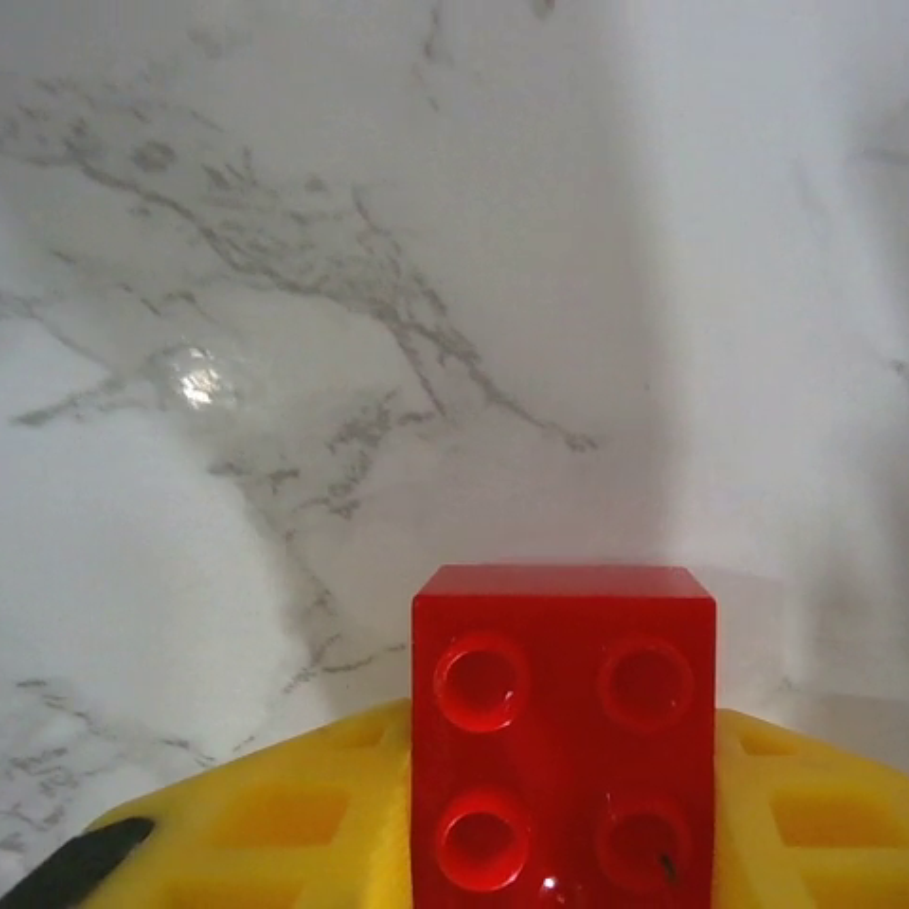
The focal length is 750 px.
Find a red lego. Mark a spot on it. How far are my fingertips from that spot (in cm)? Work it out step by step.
Where the fingertips would meet: at (563, 748), depth ~ 9.3 cm
Red lego: at (565, 677), depth ~ 7.4 cm
Ahead = object depth - fingertip depth = 7.4 - 9.3 = -1.9 cm
Right of the fingertips ~ 0.0 cm
Down from the fingertips ~ -1.4 cm
Straight-line distance = sqrt(ahead**2 + right**2 + down**2) = sqrt((-1.9)**2 + 0.0**2 + (-1.4)**2) = 2.4 cm
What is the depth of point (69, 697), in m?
0.10
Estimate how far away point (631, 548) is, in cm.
10.1
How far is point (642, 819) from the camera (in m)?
0.07
